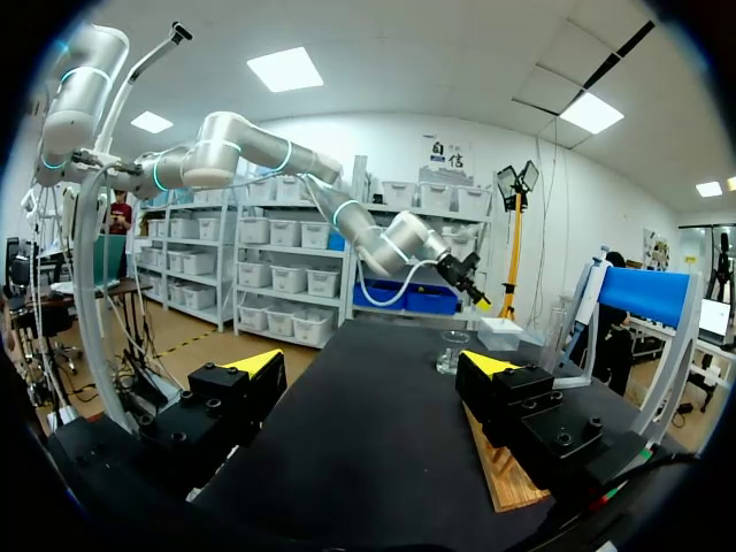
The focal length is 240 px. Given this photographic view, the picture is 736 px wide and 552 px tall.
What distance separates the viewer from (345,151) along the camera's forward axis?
2472 mm

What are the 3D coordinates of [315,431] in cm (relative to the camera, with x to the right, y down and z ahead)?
(-7.8, 22.3, 27.1)

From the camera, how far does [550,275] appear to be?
226.3 centimetres

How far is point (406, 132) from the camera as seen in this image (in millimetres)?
2377

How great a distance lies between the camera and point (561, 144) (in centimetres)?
208.5

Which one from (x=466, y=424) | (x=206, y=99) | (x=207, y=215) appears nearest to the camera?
(x=466, y=424)

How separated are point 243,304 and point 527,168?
9.552ft

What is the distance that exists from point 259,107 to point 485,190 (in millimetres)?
2728

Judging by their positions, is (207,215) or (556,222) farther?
(207,215)

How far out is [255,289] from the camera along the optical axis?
2108mm

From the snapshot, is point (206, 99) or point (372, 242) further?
point (206, 99)

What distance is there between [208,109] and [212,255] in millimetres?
1955

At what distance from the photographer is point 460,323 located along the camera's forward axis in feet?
7.629

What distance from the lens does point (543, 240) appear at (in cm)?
223.6

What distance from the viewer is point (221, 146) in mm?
416

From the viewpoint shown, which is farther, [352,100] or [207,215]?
[207,215]

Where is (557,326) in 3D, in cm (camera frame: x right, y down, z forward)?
(38.8, 12.0, 39.3)

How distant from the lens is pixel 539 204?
2218 mm

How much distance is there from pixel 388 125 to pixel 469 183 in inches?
43.71

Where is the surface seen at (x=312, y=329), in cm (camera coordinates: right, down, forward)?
(-53.4, 53.1, 204.2)

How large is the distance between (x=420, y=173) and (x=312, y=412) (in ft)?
8.139

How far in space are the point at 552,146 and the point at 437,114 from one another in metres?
1.552

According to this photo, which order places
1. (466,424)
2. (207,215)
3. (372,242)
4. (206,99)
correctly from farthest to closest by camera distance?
(207,215) > (206,99) > (372,242) > (466,424)
